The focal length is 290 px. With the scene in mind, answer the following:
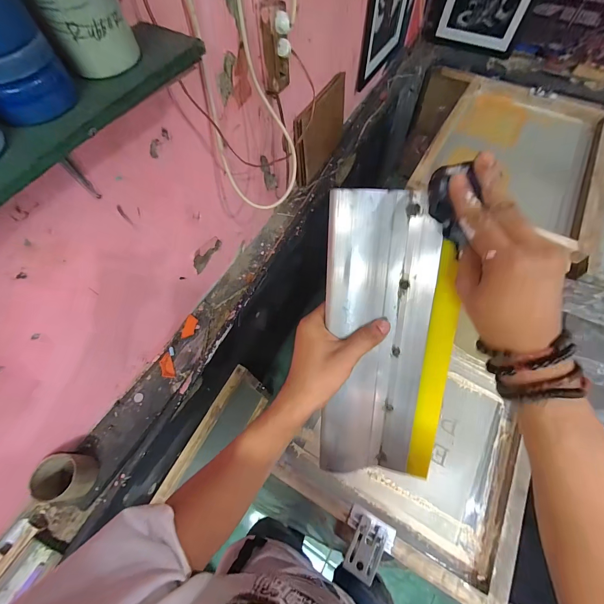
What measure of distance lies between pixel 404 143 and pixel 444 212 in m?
2.00

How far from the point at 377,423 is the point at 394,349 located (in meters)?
0.11

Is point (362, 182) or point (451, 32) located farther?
point (451, 32)

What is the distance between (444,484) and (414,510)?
0.264 ft

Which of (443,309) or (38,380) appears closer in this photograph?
(443,309)

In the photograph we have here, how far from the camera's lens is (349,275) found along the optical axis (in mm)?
307

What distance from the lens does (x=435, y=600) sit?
3.790ft

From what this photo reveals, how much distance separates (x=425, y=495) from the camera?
1.889 feet

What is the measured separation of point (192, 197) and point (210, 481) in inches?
23.04

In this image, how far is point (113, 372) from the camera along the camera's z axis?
2.381 ft

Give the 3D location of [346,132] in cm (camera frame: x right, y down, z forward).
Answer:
(19.5, -74.5, 129.5)

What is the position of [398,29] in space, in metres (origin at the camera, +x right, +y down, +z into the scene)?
(0.427, -1.209, 1.305)

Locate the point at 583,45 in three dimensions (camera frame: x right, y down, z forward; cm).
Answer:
(140.6, -128.2, 146.6)

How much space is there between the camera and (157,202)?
1.965 feet

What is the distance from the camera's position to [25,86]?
0.989 ft

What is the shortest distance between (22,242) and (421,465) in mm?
628

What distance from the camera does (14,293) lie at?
44.7cm

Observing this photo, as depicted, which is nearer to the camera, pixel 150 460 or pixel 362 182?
pixel 150 460

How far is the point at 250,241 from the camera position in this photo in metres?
1.01

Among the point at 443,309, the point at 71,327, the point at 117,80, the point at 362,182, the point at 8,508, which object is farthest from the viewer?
the point at 362,182

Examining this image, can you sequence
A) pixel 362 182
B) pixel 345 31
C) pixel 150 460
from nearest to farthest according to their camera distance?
pixel 150 460
pixel 345 31
pixel 362 182

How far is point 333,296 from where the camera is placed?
31.7 cm

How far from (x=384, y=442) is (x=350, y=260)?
0.25 meters
